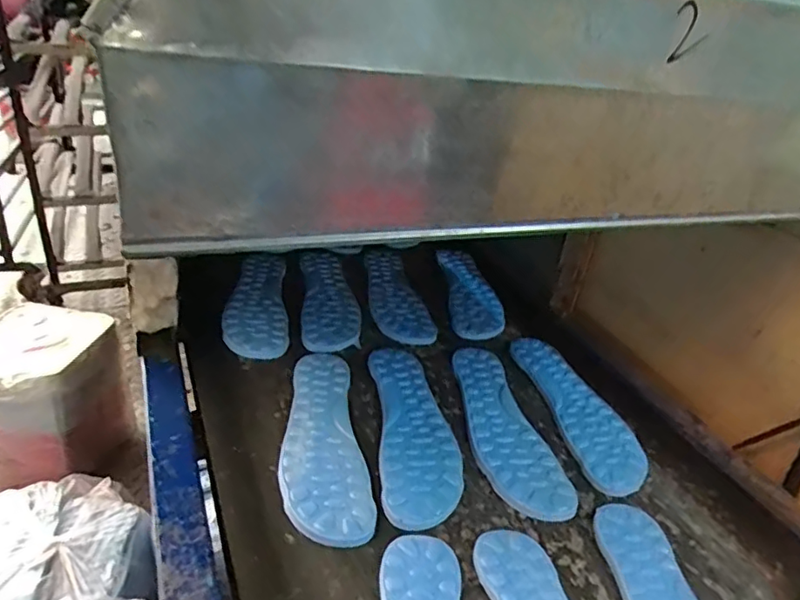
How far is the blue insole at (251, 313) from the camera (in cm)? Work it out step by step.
Endpoints: (258, 253), (258, 360)
Actual size ≈ 14.4 cm
Apparent size = 360 − 253 = 107 px
Focal length ≈ 570 px
Depth = focal length × actual size ÷ apparent size = 570 × 14.4 ÷ 107 = 76.7 cm
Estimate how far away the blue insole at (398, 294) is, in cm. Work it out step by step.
Endpoints: (368, 250), (417, 346)
Actual size ≈ 16.3 cm
Apparent size = √((417 − 368)² + (346 − 250)²) = 108 px
Depth = focal length × actual size ÷ apparent size = 570 × 16.3 ÷ 108 = 86.0 cm
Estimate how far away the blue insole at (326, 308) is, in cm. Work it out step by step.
Endpoints: (329, 252), (330, 352)
Actual size ≈ 14.4 cm
Apparent size = √((330 − 329)² + (352 − 252)²) = 100 px
Depth = focal length × actual size ÷ apparent size = 570 × 14.4 ÷ 100 = 82.1 cm
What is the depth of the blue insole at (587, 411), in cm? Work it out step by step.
Endpoints: (534, 338), (630, 495)
Actual size ≈ 21.9 cm
Apparent size = √((630 − 534)² + (495 − 338)²) = 184 px
Depth = focal length × actual size ÷ apparent size = 570 × 21.9 ÷ 184 = 67.8 cm
